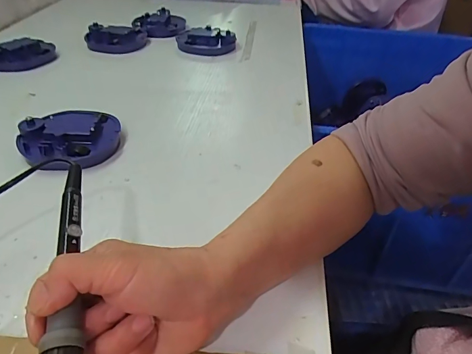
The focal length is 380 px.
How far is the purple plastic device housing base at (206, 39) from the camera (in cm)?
75.5
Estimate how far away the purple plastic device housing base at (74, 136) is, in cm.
44.5
